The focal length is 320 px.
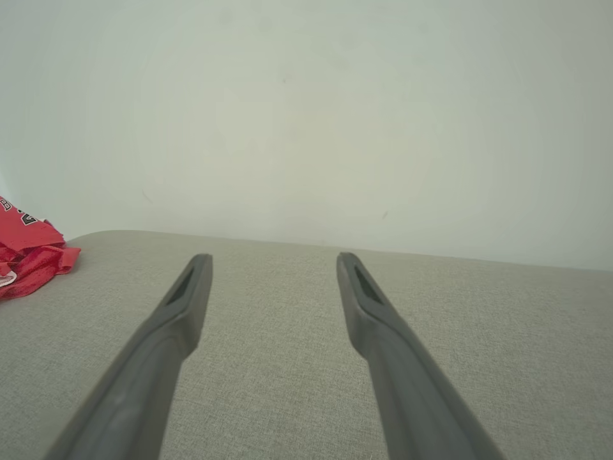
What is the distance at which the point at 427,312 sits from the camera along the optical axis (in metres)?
0.31

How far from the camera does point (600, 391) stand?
0.737 ft

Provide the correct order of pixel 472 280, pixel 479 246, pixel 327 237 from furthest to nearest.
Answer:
1. pixel 327 237
2. pixel 479 246
3. pixel 472 280

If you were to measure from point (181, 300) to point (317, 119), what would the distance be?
0.52 metres

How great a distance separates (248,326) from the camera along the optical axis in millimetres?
296

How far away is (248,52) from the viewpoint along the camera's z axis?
1.789ft

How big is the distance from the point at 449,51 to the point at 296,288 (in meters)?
0.41

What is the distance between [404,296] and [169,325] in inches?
11.66

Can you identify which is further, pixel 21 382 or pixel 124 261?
pixel 124 261

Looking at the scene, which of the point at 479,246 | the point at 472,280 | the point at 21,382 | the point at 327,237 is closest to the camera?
the point at 21,382

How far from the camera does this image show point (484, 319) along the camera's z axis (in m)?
0.30

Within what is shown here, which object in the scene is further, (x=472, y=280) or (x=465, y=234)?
(x=465, y=234)

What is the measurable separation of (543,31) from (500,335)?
41.6 cm

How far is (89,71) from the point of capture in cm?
65.2

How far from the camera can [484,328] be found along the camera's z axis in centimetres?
28.7

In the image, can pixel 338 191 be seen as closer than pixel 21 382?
No

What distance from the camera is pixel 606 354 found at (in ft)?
0.84

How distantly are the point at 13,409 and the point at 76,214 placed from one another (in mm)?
770

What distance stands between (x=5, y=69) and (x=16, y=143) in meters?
0.20

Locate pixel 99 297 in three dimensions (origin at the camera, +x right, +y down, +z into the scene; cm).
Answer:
(-24.7, 8.1, 35.2)

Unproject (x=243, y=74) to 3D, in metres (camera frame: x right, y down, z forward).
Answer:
(-0.116, -0.285, 0.562)

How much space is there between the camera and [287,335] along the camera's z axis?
284 millimetres

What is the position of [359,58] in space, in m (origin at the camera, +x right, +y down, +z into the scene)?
(0.084, -0.274, 0.501)
